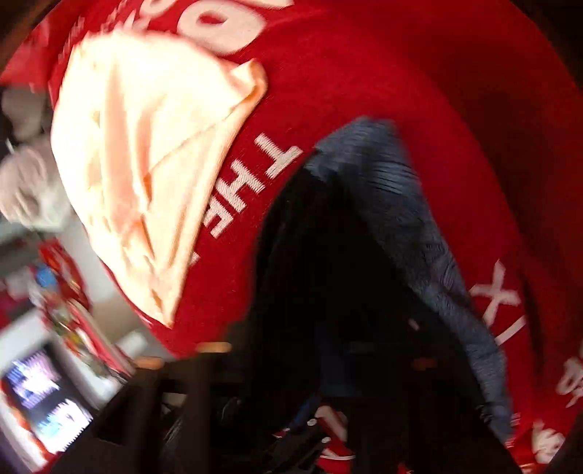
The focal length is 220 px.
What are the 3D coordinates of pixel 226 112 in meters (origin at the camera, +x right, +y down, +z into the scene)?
(-0.051, -0.114, 0.158)

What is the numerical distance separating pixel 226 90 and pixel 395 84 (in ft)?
0.457

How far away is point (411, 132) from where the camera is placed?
13.5 cm

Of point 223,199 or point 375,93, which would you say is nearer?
point 375,93

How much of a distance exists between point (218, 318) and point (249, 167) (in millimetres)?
159

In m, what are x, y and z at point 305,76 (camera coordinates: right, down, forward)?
(0.015, -0.136, 0.139)

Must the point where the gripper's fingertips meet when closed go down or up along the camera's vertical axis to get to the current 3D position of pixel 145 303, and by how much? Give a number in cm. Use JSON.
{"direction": "down", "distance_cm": 3.8}

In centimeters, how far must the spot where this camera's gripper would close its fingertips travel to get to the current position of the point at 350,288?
5.6

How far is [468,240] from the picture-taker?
0.488 feet

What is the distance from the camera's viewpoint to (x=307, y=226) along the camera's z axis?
0.519ft

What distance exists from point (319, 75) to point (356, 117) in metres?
0.047

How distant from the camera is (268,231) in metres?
0.172

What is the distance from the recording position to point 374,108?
13.5 cm

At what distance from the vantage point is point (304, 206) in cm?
15.8

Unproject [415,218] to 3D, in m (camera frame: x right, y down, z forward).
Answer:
(0.098, -0.022, 0.150)

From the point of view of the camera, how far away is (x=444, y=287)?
0.509ft

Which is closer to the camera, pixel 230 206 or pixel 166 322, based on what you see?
pixel 230 206

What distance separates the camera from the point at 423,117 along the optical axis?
12.7 cm

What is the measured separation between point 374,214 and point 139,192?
0.238m

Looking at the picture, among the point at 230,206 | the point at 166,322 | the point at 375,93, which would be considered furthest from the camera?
the point at 166,322

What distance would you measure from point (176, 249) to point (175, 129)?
122mm

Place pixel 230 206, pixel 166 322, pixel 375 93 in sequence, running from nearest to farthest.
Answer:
pixel 375 93 < pixel 230 206 < pixel 166 322

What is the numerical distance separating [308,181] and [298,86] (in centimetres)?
8.0

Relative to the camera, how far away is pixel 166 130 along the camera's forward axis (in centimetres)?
18.0

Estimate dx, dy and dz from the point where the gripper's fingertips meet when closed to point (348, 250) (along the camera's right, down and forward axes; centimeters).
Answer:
(4.3, -3.5, 2.9)

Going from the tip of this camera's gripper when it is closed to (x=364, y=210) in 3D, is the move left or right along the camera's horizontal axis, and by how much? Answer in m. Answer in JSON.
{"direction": "right", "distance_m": 0.056}

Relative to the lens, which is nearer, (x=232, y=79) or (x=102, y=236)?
(x=232, y=79)
